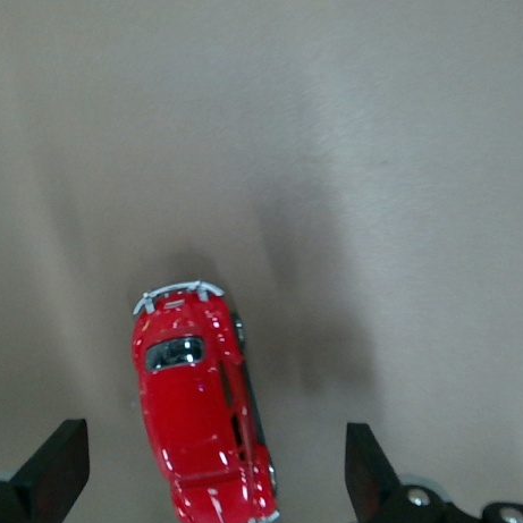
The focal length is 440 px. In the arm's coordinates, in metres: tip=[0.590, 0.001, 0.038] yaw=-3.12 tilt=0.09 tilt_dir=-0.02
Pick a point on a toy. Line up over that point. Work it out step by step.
Toy: at (205, 433)
Where the gripper would land: (222, 429)
Error right in the image ≈ -0.006 m
Error up in the image ≈ -0.002 m
Image right, in the arm's axes = (cos(yaw), sin(yaw)) = (cos(-3.12), sin(-3.12)) = (-1.000, -0.022)
Image up, in the arm's axes = (-sin(yaw), cos(yaw)) = (0.022, -1.000)
Move = error right × image right + error up × image up = -0.006 × (-1.000, -0.022) + (-0.002) × (0.022, -1.000) = (0.006, 0.002) m
Goal = tip + move = (0.590, 0.001) + (0.006, 0.002) = (0.596, 0.003) m
Distance to move = √(0.006² + 0.002²) = 0.006 m
Lined up already (within 0.02 m)? 0.006 < 0.02, so yes
